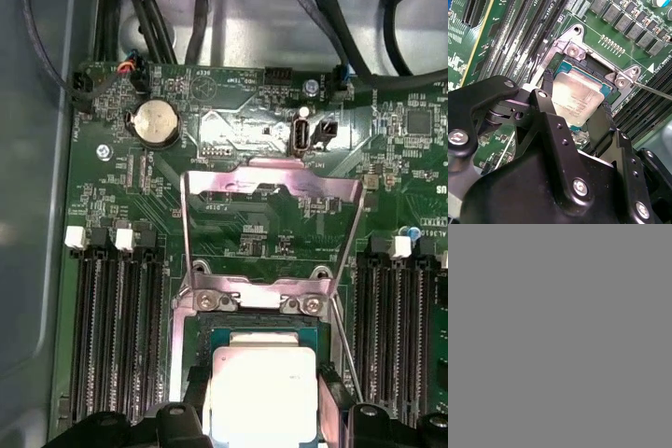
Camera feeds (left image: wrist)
Q: Of pixel (x=298, y=35) and pixel (x=71, y=251), which sits deeper in the scene? Answer in a sentence.
A: Checking pixel (x=298, y=35) against pixel (x=71, y=251), the farther from the camera turns out to be pixel (x=298, y=35).
Q: Between the cpu cover at pixel (x=337, y=186) and the thin locking lever at pixel (x=345, y=350), how far is it, in meters? Answer in a sentence.
A: The Euclidean distance from the thin locking lever at pixel (x=345, y=350) to the cpu cover at pixel (x=337, y=186) measures 0.073 m.
Q: Give me the range from the camera to the thin locking lever at pixel (x=345, y=350). [meters] Answer in a sentence.
A: By my estimate, the thin locking lever at pixel (x=345, y=350) is 0.161 m from the camera.
Q: Does pixel (x=445, y=273) or pixel (x=248, y=17) sit farther from the camera? Answer in a sentence.
A: Looking at pixel (x=445, y=273) and pixel (x=248, y=17), the one further back is pixel (x=248, y=17).
Q: How far from the camera would you say the cpu cover at pixel (x=337, y=186) is, in meters? Answer in a sentence.
A: The z-distance from the camera to the cpu cover at pixel (x=337, y=186) is 0.166 m.
Q: how far between pixel (x=248, y=17) and pixel (x=298, y=35)
[meters] Answer in a sentence.
A: Pixel (x=298, y=35) lies at a distance from pixel (x=248, y=17) of about 0.028 m.
Q: Is pixel (x=375, y=53) more in the foreground than pixel (x=289, y=332)?
A: Nope.
Q: Estimate the distance from the camera to pixel (x=191, y=95). [meters] Answer in a sentence.
A: From the viewpoint of this photo, pixel (x=191, y=95) is 0.175 m away.
